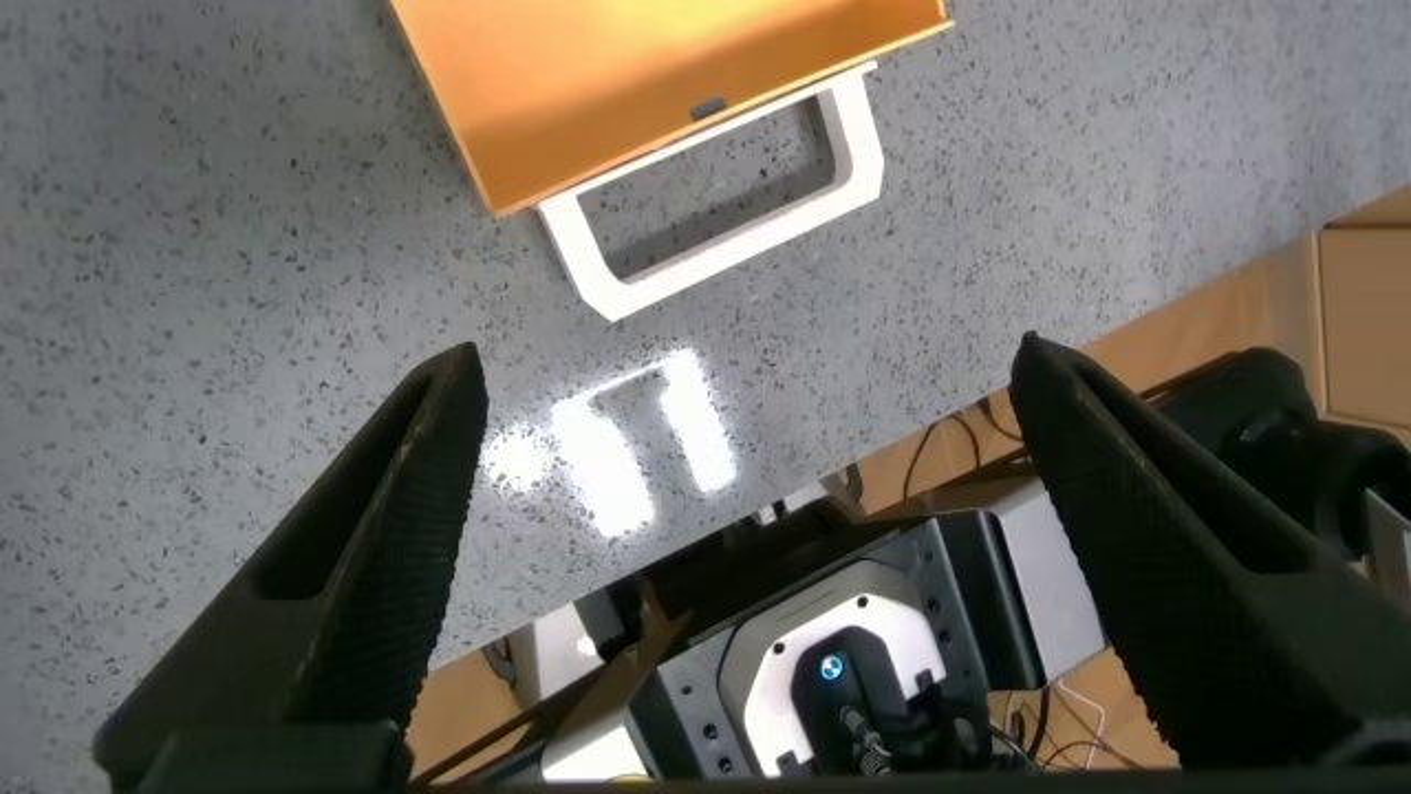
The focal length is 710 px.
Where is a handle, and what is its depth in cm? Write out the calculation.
Location: (620, 296)
Endpoints: (566, 266), (874, 129)
Apparent size = sqrt((874 - 566)^2 + (266 - 129)^2) = 337 px
Actual size ≈ 14.5 cm
Depth = focal length * actual size / apparent size = 710 * 14.5 / 337 = 30.5 cm
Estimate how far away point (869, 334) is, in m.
0.37
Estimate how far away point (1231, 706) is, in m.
0.07
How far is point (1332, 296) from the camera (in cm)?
130.8
